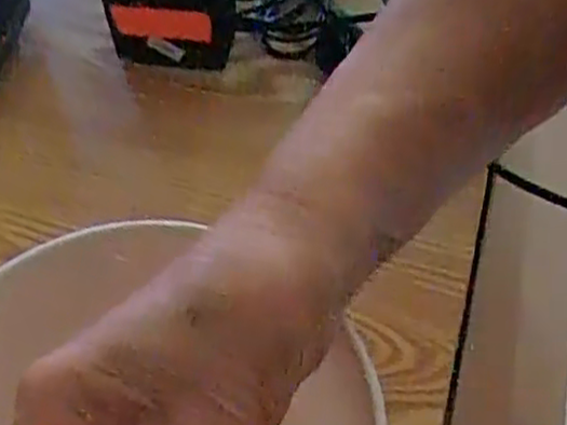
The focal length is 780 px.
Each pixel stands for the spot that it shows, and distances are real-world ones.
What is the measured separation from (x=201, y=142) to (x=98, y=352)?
0.31 m

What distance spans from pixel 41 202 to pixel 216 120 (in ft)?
0.40

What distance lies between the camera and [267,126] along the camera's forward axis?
1.632 feet

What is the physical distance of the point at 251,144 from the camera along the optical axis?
1.644ft

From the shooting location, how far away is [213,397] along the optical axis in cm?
19.7

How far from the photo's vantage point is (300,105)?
0.50 meters

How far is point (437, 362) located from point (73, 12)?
34.8cm

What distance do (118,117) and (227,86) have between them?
0.08 m

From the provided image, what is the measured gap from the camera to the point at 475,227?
1.405 feet

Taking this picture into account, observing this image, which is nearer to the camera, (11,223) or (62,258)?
(62,258)

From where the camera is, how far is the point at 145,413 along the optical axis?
196 millimetres

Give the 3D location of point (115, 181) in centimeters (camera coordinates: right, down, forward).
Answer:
(-10.4, -1.9, 47.9)

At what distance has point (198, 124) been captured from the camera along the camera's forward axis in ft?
1.65

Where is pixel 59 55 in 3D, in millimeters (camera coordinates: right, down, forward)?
(-157, -111, 546)

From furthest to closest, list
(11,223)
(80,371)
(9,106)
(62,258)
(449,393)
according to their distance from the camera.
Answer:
(9,106), (11,223), (449,393), (62,258), (80,371)

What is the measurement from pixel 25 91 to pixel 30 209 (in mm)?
106

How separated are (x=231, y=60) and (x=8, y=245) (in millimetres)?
190

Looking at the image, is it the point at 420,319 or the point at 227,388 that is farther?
the point at 420,319

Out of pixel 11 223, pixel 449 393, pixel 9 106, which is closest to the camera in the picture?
pixel 449 393

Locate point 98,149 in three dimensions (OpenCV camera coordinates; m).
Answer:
(-0.118, -0.040, 0.496)

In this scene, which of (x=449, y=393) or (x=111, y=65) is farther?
(x=111, y=65)

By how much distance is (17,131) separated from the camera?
508 millimetres

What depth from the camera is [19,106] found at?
1.716ft
